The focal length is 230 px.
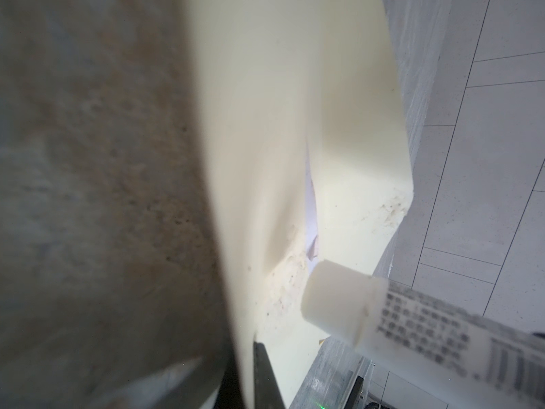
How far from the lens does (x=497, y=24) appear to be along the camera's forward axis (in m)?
0.455

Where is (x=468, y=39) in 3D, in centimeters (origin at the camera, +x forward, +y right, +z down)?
(47.4, 34.0, -27.2)

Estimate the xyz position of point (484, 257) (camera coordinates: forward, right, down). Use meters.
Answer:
(0.512, 0.416, 0.101)

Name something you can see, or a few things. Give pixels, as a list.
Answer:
- white glue stick (343,300)
- envelope (263,141)

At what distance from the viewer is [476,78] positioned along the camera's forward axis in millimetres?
478

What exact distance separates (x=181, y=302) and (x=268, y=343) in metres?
0.063

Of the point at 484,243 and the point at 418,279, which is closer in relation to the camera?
the point at 484,243

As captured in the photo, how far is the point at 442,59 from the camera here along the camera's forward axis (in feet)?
1.630

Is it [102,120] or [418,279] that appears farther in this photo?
[418,279]

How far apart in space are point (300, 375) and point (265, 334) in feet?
0.253

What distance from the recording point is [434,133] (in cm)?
52.0

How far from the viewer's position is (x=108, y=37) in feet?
0.125

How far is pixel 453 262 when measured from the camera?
1.772 feet

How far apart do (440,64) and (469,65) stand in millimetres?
42

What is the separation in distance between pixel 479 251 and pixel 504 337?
57.4 centimetres

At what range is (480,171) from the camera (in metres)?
0.494

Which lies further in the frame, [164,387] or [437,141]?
[437,141]

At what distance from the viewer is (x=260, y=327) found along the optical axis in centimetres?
9.6
